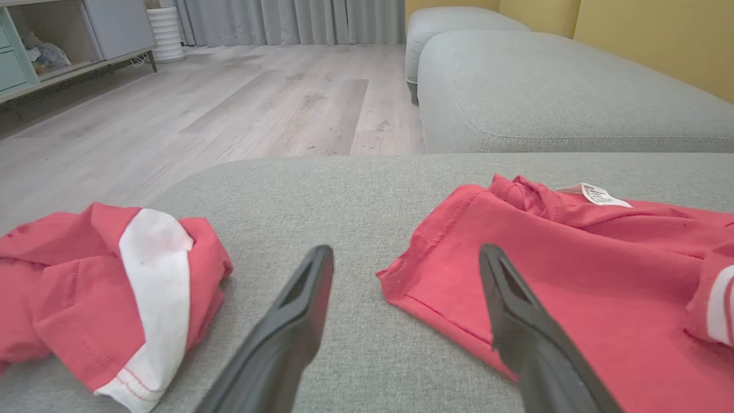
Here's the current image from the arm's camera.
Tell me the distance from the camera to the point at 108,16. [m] 2.26 meters.
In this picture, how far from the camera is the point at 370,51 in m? 3.20 meters.
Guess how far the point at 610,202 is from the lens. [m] 0.24 meters.
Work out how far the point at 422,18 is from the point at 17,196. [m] 1.92 meters.
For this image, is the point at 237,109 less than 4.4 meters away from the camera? Yes.
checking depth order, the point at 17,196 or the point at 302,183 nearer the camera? The point at 302,183.
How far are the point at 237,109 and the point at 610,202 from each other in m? 1.91 meters.
